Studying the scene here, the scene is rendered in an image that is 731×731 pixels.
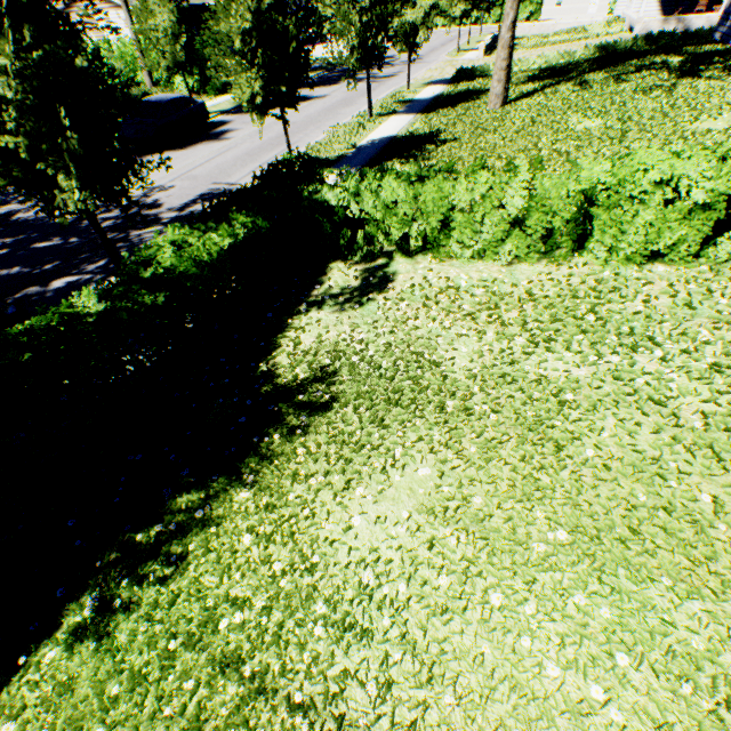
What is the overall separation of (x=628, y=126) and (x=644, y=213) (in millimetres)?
8081

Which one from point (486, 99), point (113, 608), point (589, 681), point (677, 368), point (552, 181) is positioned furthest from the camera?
point (486, 99)

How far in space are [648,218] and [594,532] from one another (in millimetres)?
5022

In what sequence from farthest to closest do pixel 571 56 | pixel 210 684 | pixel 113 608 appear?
pixel 571 56 → pixel 113 608 → pixel 210 684

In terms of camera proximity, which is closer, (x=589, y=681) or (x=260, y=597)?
(x=589, y=681)

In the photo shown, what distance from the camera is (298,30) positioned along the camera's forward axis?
9234 millimetres

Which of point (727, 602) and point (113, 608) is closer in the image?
point (727, 602)

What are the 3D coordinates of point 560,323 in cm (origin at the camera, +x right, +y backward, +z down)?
(287, -539, -62)

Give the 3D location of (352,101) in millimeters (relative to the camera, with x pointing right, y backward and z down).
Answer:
(-792, -22031, -15938)

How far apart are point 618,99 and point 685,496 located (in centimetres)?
1620

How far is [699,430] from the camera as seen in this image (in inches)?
148

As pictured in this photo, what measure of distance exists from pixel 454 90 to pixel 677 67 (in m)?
10.6

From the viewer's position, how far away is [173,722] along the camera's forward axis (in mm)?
2893

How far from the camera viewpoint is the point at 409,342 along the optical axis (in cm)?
564

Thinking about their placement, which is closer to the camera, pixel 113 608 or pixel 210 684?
pixel 210 684

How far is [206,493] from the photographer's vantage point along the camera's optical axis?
4359mm

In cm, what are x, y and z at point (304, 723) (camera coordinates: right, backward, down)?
(-45, -268, 263)

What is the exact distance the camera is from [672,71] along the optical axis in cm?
1516

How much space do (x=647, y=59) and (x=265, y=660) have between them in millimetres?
26517

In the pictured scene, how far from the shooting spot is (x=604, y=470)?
374cm

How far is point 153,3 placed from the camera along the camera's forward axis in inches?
693

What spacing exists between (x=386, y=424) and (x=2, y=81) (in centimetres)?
663

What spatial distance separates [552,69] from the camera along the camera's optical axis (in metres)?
19.6
